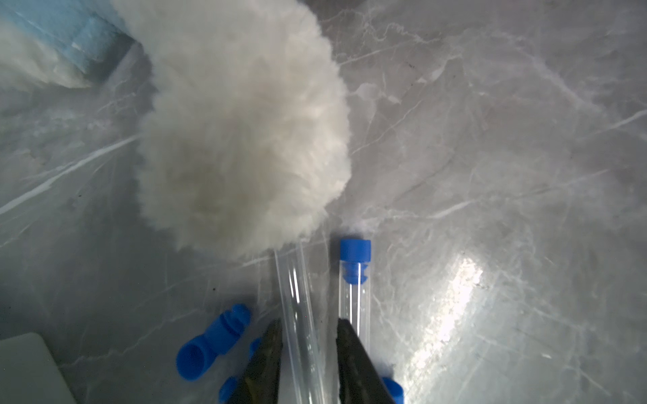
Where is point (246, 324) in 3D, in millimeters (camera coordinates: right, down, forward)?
(-35, 59, 117)

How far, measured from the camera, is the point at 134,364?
4.93 inches

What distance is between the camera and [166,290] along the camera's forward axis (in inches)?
5.07

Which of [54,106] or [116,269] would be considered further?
[54,106]

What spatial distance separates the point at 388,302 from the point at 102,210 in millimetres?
176

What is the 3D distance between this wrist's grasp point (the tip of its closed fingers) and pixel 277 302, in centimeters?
3.3

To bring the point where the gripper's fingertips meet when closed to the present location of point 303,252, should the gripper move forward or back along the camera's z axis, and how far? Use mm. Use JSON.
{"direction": "forward", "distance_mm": 28}

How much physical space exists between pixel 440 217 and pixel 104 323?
0.196 metres

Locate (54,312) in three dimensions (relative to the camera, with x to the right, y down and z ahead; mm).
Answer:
(-155, 61, 134)

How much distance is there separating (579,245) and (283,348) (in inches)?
6.13

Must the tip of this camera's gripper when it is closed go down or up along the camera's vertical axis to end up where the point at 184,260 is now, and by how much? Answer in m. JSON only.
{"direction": "up", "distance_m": 0.020}

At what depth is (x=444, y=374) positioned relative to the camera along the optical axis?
0.110 metres

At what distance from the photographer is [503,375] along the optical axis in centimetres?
10.7

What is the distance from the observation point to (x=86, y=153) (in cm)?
14.7

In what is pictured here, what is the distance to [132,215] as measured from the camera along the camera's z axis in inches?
5.41

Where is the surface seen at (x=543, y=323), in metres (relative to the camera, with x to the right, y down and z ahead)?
(0.110, 0.054, 0.108)

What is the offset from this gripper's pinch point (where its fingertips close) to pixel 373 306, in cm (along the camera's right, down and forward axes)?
(3.0, 0.0, 2.2)

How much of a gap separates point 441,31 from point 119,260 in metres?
0.229

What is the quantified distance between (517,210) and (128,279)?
0.711ft

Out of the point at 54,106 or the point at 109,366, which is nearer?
the point at 109,366

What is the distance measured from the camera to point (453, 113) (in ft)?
0.413

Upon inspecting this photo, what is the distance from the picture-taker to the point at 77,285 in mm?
135

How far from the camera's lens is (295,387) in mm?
115

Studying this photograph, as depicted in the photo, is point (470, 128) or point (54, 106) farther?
point (54, 106)

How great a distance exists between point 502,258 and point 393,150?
75 mm
